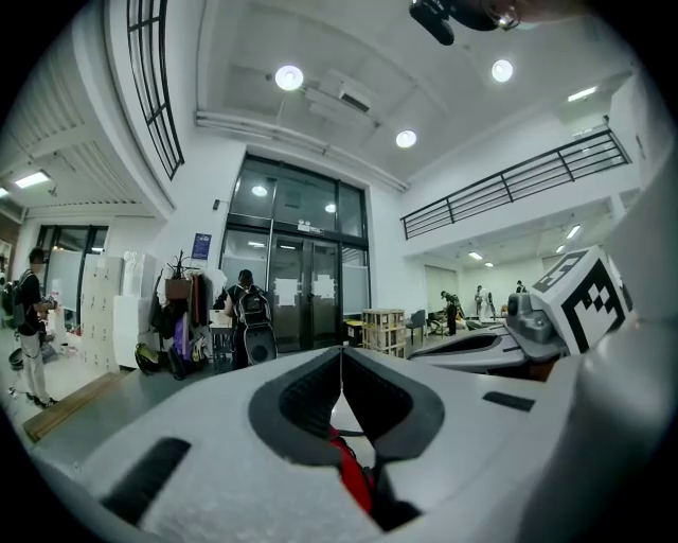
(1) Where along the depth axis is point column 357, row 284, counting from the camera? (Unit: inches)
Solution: 159.8 inches.
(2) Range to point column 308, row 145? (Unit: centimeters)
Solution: 334.3 centimeters.
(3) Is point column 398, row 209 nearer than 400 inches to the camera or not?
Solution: Yes.
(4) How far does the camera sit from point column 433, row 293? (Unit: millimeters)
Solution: 5164 millimeters.
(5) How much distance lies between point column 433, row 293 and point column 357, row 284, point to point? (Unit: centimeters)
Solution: 313.7 centimeters.
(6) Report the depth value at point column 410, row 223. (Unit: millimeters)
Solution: 4632 millimeters.
